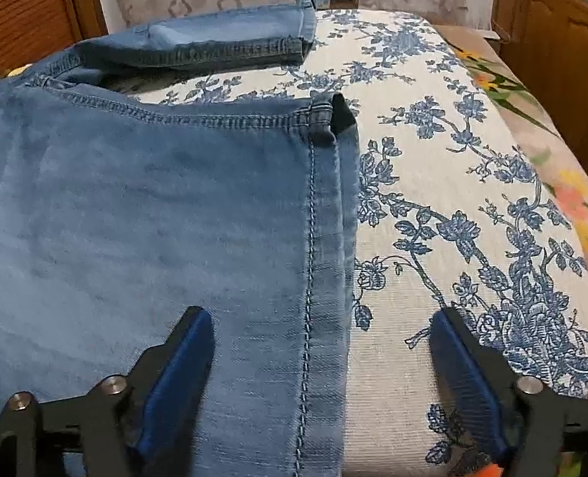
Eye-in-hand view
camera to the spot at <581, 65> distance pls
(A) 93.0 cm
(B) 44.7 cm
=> A
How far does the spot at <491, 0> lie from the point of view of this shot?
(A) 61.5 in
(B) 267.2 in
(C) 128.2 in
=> A
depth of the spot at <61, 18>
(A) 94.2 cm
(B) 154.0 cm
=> A
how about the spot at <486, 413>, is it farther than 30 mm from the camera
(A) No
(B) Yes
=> B
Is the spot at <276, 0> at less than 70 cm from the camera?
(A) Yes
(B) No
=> B
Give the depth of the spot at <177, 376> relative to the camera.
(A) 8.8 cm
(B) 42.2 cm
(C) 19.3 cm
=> A
